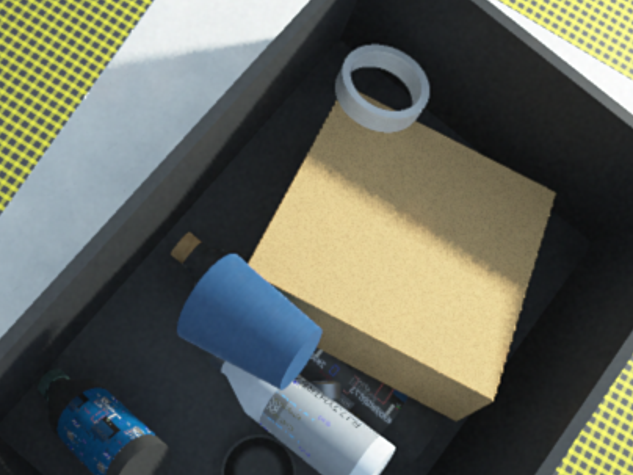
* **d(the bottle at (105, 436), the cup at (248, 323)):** 7.3 inches
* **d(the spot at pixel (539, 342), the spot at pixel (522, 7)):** 42.6 inches
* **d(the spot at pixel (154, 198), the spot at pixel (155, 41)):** 12.0 inches
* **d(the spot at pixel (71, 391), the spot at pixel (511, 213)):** 18.1 inches
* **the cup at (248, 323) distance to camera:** 23.1 inches
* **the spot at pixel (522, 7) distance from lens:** 66.0 inches
